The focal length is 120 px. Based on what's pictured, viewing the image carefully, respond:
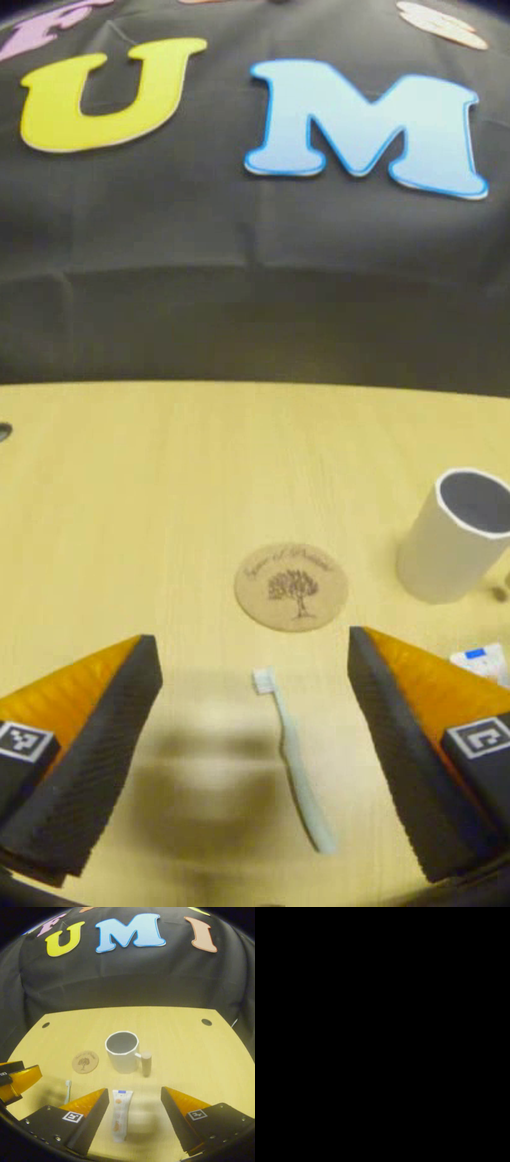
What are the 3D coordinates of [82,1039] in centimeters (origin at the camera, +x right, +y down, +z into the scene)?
(-18.8, 2.3, 44.8)

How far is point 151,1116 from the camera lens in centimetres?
20.2

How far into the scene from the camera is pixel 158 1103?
230 mm

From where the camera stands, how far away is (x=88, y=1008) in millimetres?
713

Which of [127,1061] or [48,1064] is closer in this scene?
[127,1061]

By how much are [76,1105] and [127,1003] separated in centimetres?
64.0

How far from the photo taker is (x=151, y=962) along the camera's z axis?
18.26 inches

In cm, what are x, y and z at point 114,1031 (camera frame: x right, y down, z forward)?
(-5.6, -1.6, 47.3)

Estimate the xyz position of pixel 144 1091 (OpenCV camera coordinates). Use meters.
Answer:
(0.044, 0.172, 0.263)

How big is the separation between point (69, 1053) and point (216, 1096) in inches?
20.86

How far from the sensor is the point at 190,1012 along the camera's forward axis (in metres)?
0.542

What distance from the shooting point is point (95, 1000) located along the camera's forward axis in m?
0.669

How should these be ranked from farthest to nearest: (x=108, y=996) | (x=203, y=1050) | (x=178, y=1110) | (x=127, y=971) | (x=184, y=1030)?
(x=108, y=996) > (x=127, y=971) > (x=184, y=1030) > (x=203, y=1050) > (x=178, y=1110)

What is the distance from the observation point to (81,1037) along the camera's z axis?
18.07 inches

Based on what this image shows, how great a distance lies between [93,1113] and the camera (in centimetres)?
8.2

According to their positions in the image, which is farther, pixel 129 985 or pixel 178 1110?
pixel 129 985

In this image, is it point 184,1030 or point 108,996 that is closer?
point 184,1030

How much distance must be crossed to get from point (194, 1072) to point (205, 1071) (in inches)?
1.59

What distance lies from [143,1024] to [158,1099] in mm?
350

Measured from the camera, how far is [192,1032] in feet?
1.374

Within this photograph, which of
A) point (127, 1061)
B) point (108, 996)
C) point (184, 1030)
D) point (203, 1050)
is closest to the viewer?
point (127, 1061)

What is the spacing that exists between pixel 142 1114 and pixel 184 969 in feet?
2.385

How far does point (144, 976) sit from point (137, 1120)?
2.208 ft
